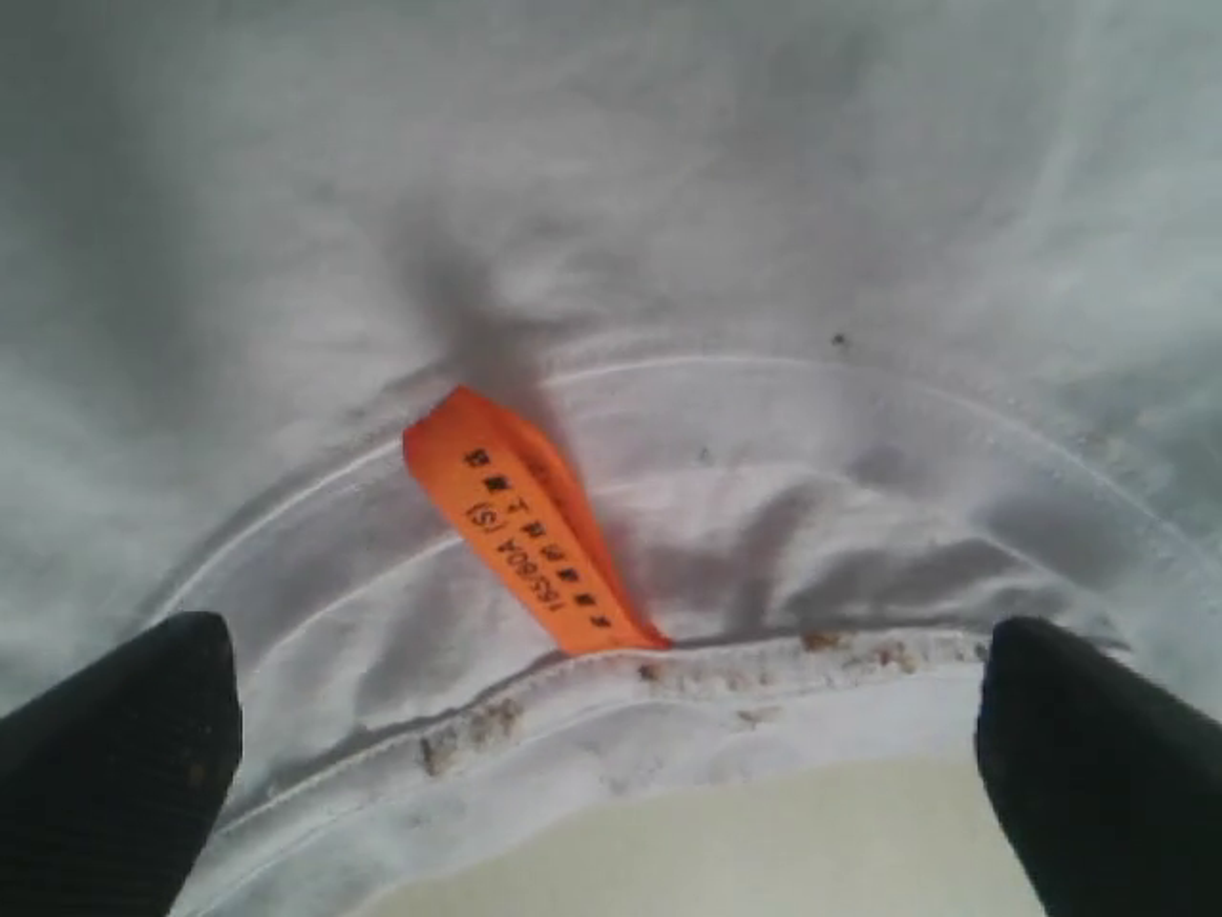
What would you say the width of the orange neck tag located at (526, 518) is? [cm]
1.6 cm.

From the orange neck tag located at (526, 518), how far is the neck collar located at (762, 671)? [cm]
4.5 cm.

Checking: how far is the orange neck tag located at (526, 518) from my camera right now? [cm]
12.6 cm.

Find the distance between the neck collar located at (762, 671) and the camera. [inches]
5.6 in.

